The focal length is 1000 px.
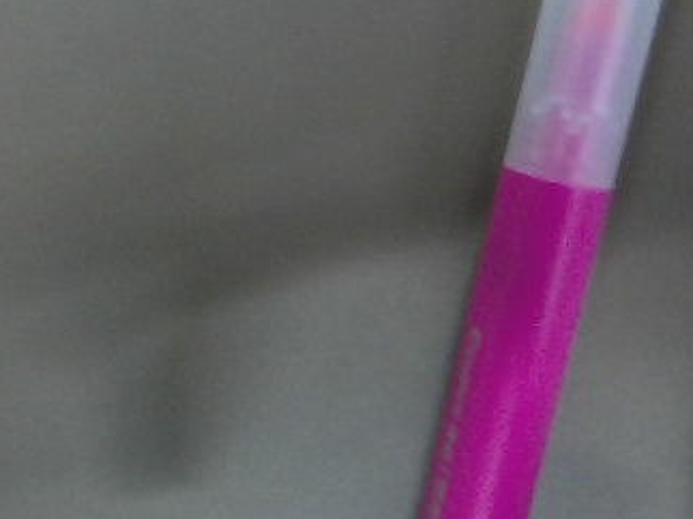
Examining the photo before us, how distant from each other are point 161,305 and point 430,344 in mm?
42

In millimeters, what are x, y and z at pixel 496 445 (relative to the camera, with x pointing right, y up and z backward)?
(21, -26, -143)

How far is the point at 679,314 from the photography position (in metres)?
0.147

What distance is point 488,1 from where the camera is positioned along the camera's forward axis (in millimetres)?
142

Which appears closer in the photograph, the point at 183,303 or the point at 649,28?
the point at 649,28

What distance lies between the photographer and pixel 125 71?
0.494 feet

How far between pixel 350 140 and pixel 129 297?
4.3cm

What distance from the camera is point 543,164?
13.4 centimetres

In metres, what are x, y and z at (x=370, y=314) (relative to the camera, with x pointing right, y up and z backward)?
(0.004, -0.008, -0.152)

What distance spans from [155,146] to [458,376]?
5.7 cm

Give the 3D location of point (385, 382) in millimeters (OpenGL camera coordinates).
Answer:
(6, -19, -154)

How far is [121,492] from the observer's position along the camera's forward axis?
0.534 feet

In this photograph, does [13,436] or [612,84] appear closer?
[612,84]

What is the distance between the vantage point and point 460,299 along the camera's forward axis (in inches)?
5.91

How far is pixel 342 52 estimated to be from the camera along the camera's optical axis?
146 millimetres

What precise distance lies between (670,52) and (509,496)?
67mm

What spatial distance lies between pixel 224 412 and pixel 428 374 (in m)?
0.033

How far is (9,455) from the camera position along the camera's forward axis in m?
0.164

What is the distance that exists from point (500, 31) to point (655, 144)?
0.090 feet

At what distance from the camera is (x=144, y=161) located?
15.3cm
